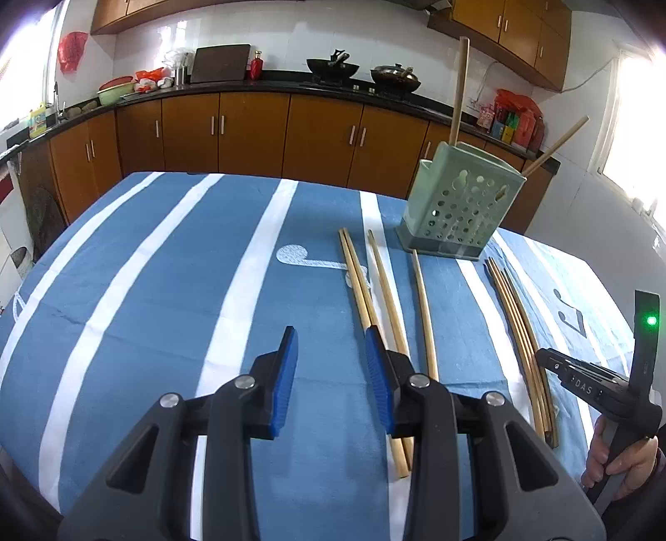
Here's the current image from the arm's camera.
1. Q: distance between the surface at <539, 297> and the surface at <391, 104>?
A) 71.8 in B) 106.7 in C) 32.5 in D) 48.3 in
D
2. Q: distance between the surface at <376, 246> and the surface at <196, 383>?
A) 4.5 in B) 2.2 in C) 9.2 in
C
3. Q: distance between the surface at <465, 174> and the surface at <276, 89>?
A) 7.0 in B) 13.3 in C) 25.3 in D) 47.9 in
D
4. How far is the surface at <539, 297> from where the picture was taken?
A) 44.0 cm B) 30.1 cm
B
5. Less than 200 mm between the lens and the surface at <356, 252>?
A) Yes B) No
B
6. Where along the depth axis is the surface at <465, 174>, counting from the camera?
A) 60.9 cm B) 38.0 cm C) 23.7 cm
C
